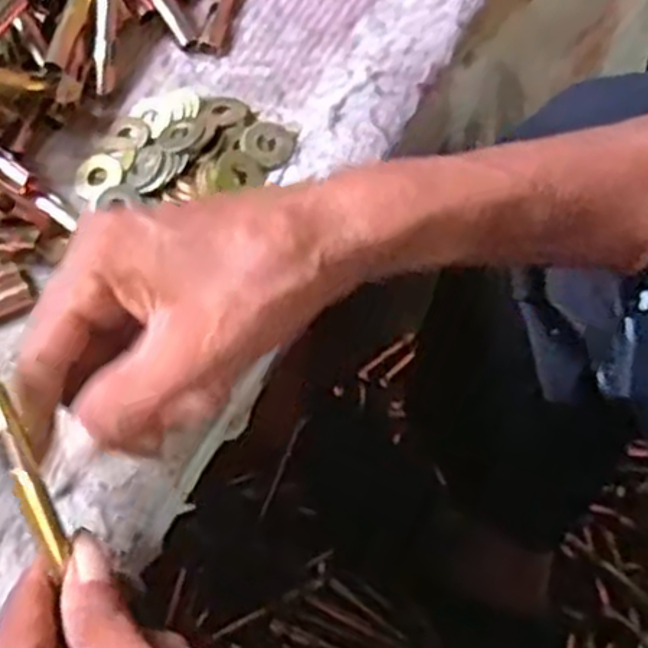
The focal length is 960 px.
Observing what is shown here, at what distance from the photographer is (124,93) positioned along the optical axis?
19.25 inches

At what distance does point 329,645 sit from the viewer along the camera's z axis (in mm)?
764

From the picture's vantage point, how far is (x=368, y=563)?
89.3cm

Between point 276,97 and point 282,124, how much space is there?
0.022 m

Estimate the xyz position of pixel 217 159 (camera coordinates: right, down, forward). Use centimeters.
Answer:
(-5.3, -8.0, 45.8)

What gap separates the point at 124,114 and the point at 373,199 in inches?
8.31

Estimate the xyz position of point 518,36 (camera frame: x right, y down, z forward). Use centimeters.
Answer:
(11.7, -17.8, 60.5)

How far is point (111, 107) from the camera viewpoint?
48.6 cm

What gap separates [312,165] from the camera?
0.470m

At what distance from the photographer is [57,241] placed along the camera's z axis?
438mm

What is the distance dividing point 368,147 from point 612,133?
14.9 centimetres

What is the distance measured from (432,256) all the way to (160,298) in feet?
0.317

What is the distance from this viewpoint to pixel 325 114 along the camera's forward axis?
19.02 inches

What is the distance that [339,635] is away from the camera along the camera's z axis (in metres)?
0.775

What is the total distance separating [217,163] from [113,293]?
0.158 metres

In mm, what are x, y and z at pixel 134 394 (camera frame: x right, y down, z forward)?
(-62, 23, 307)

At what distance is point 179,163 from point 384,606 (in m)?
0.480

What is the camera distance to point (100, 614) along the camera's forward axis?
314 millimetres
